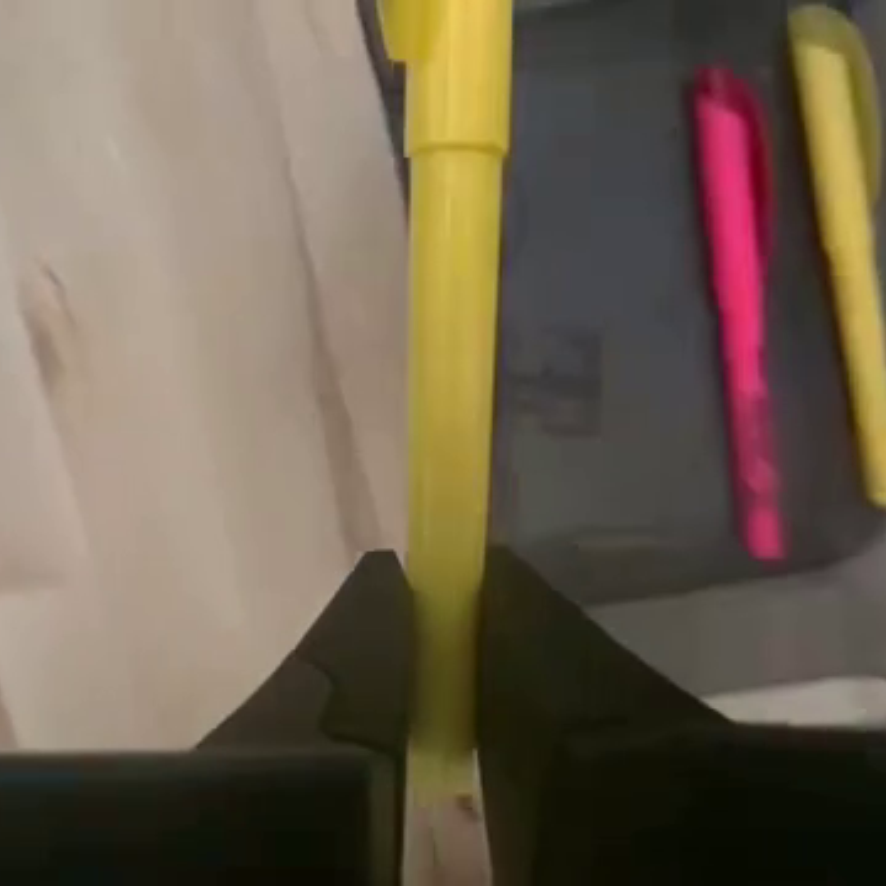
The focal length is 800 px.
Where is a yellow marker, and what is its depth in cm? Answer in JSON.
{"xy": [833, 65], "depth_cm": 20.4}
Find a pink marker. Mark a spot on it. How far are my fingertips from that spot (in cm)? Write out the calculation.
Where the fingertips would meet: pixel (424, 583), depth ≈ 10.9 cm
Pink marker: pixel (729, 119), depth ≈ 21.3 cm
Forward = object depth - fingertip depth = 21.3 - 10.9 = 10.4 cm
Right of the fingertips ≈ 9.3 cm
Down from the fingertips ≈ -10.7 cm
Straight-line distance = √(forward² + right² + down²) = √(10.4² + 9.3² + (-10.7)²) = 17.6 cm
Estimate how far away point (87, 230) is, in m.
0.244
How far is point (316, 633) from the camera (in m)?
0.078
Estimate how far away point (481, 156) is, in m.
0.086
